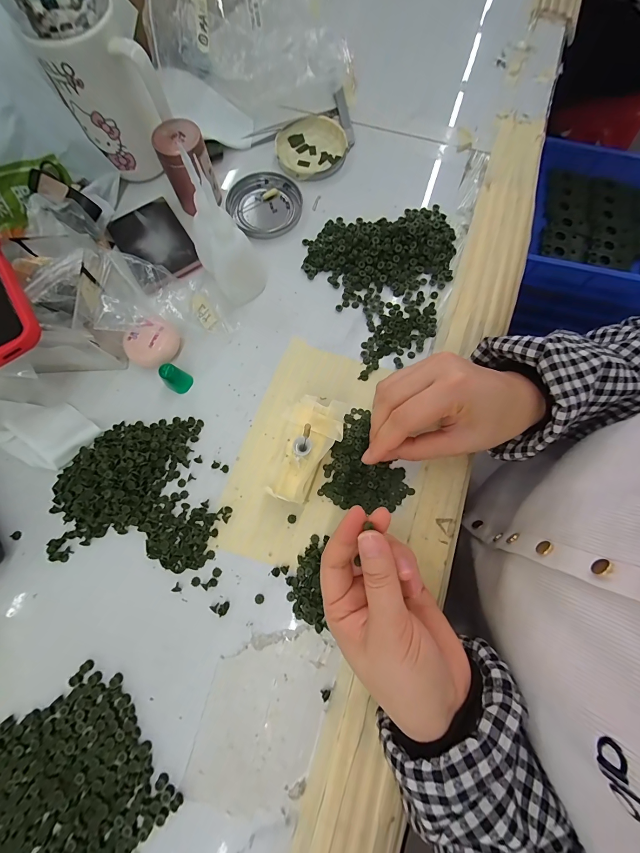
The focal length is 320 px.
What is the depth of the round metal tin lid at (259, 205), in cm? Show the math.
Edges: (225, 204), (302, 204)
True size ≈ 8.4 cm
Apparent size = 302 - 225 = 77 px
Depth = focal length * true size / apparent size = 320 * 8.4 / 77 = 34.9 cm
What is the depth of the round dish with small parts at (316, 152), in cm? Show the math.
Edges: (275, 147), (349, 147)
True size ≈ 8.4 cm
Apparent size = 349 - 275 = 74 px
Depth = focal length * true size / apparent size = 320 * 8.4 / 74 = 36.3 cm
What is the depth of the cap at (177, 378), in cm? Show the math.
Edges: (158, 368), (190, 388)
True size ≈ 3.4 cm
Apparent size = sqrt((190 - 158)^2 + (388 - 368)^2) = 38 px
Depth = focal length * true size / apparent size = 320 * 3.4 / 38 = 28.6 cm
